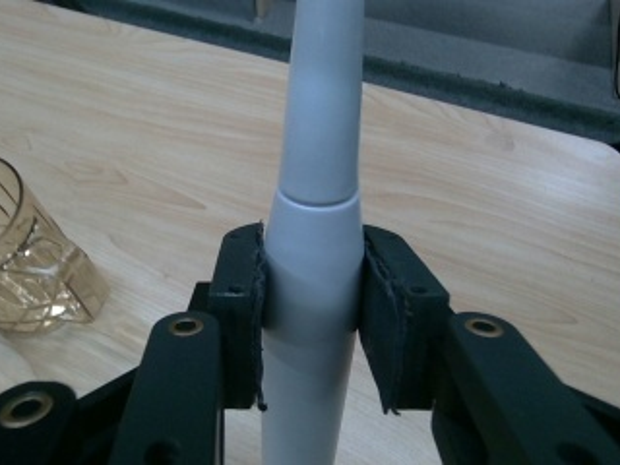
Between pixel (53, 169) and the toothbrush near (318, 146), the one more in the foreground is the toothbrush near (318, 146).
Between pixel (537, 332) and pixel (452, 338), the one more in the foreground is pixel (452, 338).
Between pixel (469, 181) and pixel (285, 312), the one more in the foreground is pixel (285, 312).
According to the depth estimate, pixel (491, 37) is 1421 mm from the camera.
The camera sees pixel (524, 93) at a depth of 1304 mm.
